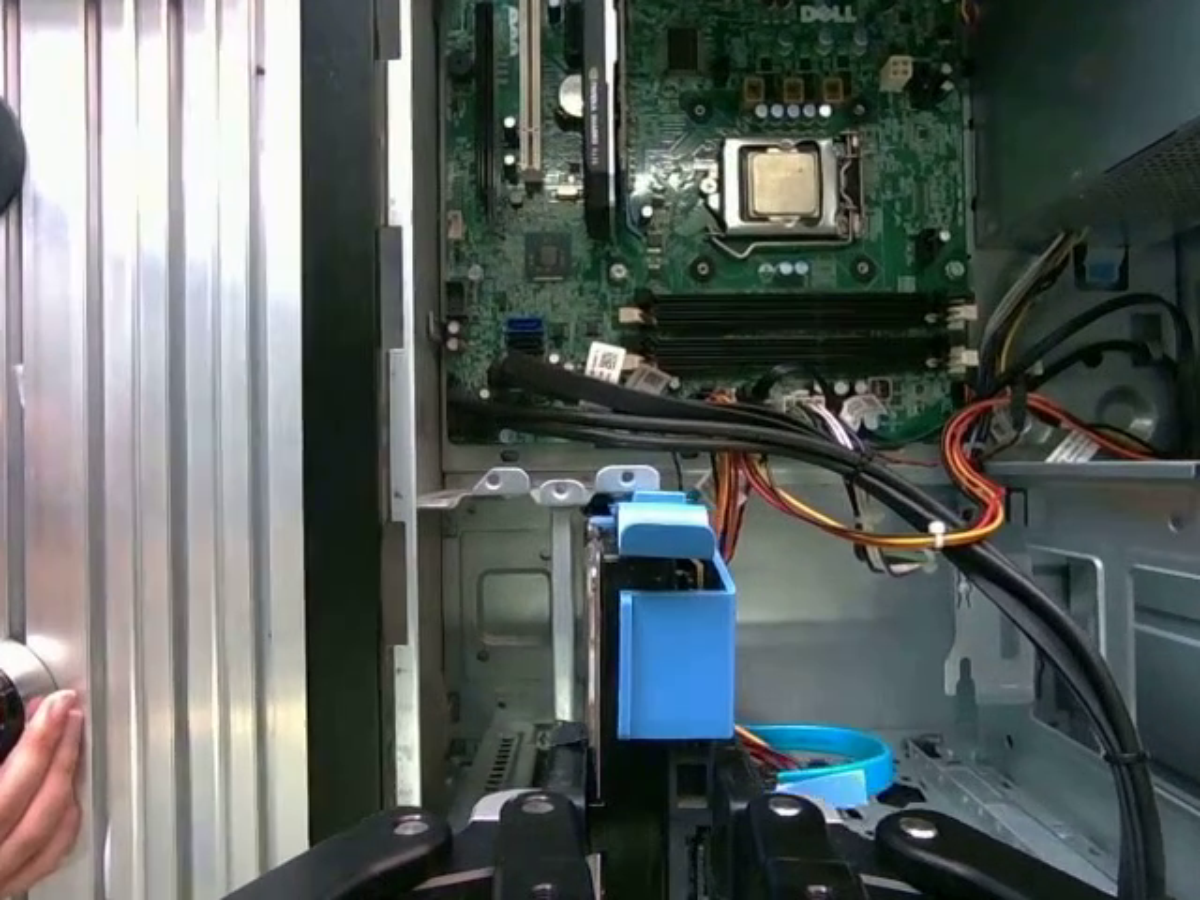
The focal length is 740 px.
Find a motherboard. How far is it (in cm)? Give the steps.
Position in the image: (705, 195)
Endpoints: (445, 219), (966, 219)
Size in pixels = 966 - 445 = 521 px
Actual size ≈ 24.2 cm
Distance = focal length · actual size / size in pixels = 740 · 24.2 / 521 = 34.4 cm
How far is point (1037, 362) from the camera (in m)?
0.337
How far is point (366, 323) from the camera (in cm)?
18.4
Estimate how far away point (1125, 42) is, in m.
0.252
